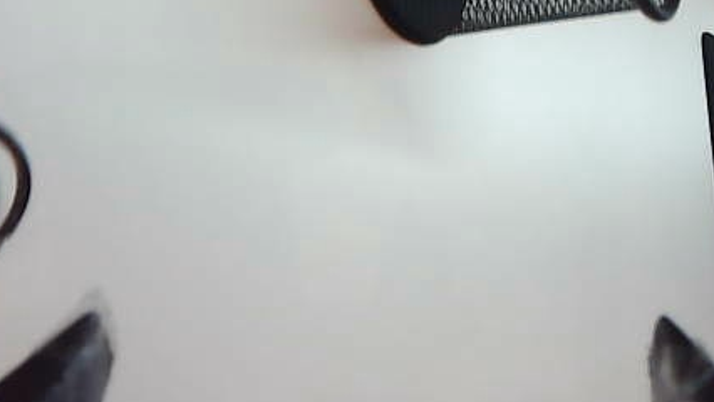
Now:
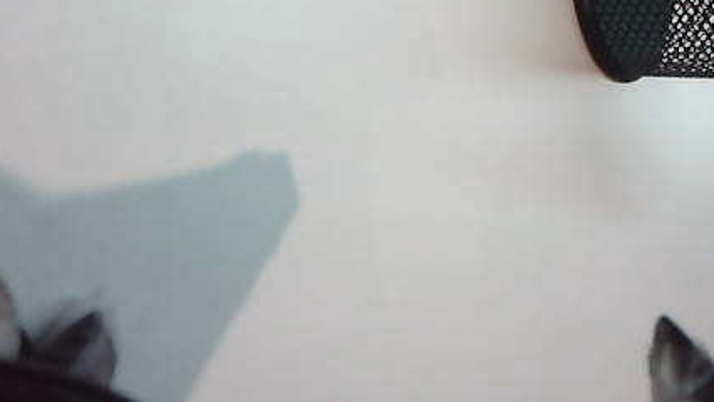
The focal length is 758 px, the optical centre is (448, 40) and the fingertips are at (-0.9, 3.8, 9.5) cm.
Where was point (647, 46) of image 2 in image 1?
[445, 11]
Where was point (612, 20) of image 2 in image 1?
out of view
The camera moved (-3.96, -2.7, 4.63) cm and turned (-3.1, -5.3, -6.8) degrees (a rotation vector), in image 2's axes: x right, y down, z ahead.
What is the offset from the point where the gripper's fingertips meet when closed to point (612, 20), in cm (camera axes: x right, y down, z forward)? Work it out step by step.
In image 1: out of view, so can't triangulate
Estimated depth ≈ 23.1 cm
Right of the camera = (x − centre x) × depth / focal length = (612 − 448) × 23.1 / 758 = 5.0 cm
Down from the camera = (y − centre y) × depth / focal length = (20 − 40) × 23.1 / 758 = -0.6 cm
Offset = (right, down, depth) − fingertips = (5.0, -0.6, 23.1) − (-0.9, 3.8, 9.5) = (5.9, -4.4, 13.6) cm
Between the fingers? no
